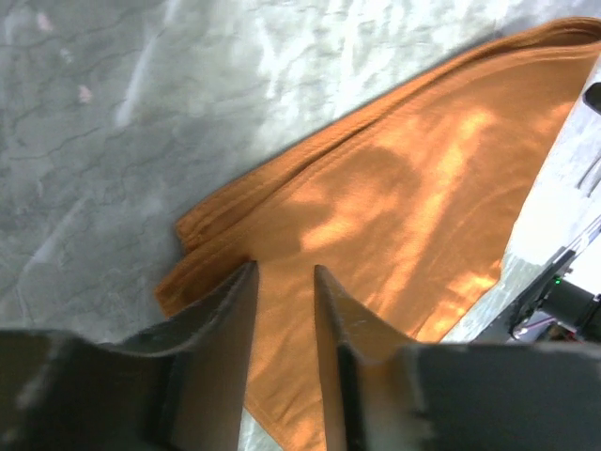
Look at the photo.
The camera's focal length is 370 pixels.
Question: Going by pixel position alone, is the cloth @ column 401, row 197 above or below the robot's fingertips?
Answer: above

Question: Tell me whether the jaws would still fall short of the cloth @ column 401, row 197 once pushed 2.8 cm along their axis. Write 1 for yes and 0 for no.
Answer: 1

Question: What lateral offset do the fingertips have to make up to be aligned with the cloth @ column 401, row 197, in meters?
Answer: right 0.06 m

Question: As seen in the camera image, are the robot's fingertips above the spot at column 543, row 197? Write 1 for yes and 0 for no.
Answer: 0

